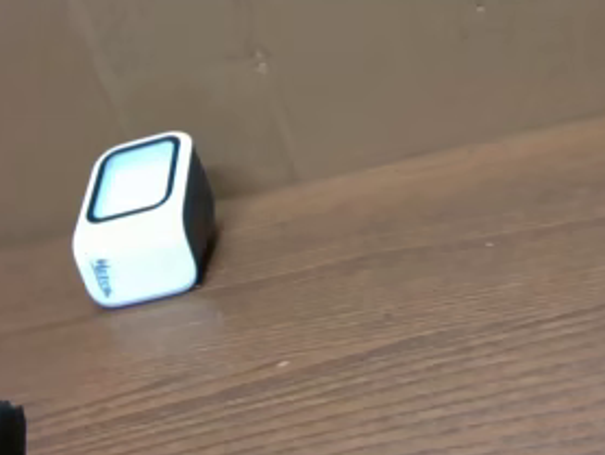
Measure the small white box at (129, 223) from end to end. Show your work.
Physical size ≈ 11.1 cm
Opposite edges: (76, 237), (213, 202)
Size in the image = √((213 − 76)² + (237 − 202)²) = 141 px
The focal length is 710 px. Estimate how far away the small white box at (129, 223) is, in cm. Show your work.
Distance = focal length × physical size ÷ size in the image = 710 × 11.1 ÷ 141 = 55.9 cm
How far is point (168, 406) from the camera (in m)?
0.424
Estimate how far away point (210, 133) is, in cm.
66.1
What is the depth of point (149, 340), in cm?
49.6
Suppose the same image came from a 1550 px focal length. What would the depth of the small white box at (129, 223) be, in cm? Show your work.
Distance = focal length × physical size ÷ size in the image = 1550 × 11.1 ÷ 141 = 122.0 cm
